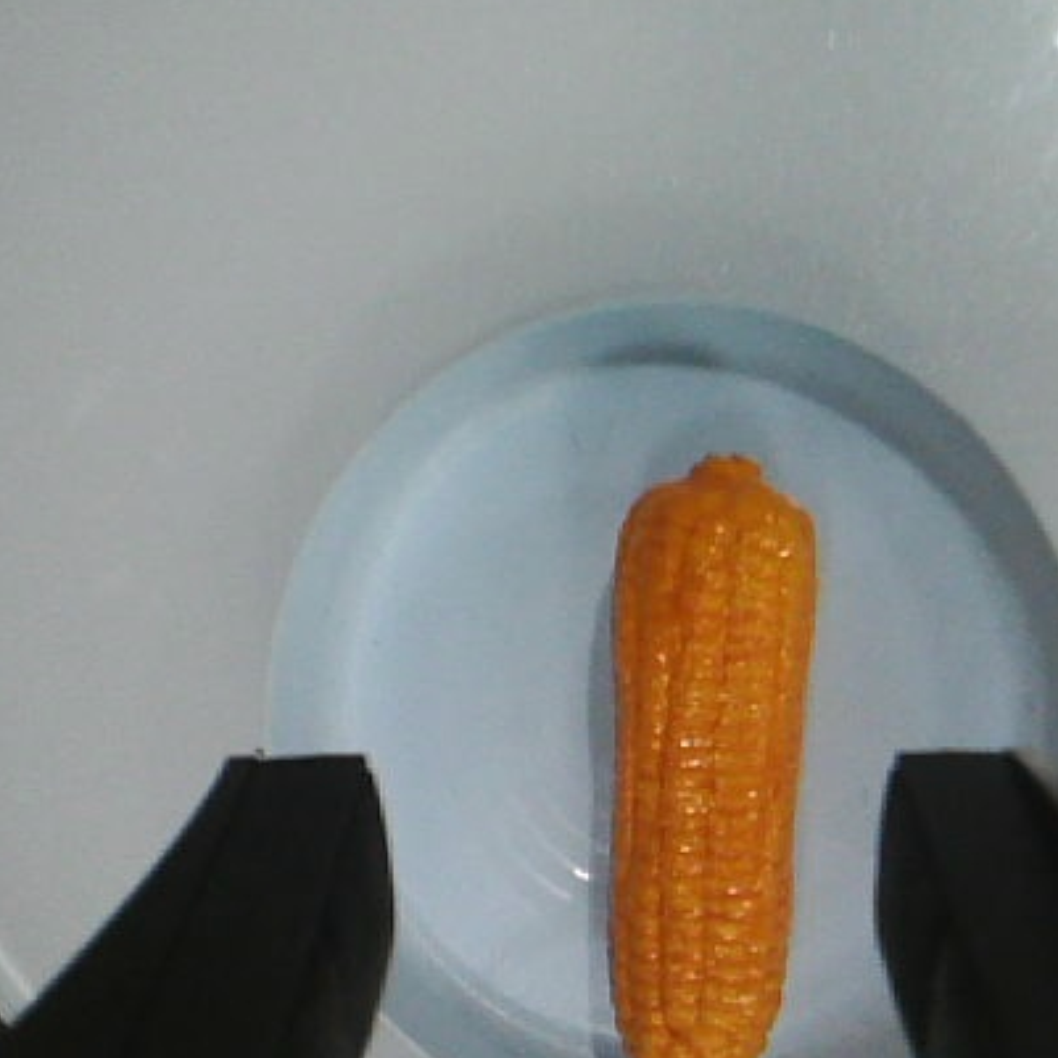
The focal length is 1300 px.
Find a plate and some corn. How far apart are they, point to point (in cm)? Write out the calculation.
Plate: pixel (441, 634), depth ≈ 31.2 cm
Corn: pixel (718, 550), depth ≈ 26.4 cm
Gap across the image ≈ 6.6 cm
Depth gap = 31.2 − 26.4 = 4.8 cm
Total distance = √(gap across the image² + depth gap²) = √(6.6² + 4.8²) = 8.2 cm
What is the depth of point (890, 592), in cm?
30.1
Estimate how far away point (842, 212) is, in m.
0.31
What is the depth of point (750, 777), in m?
0.26
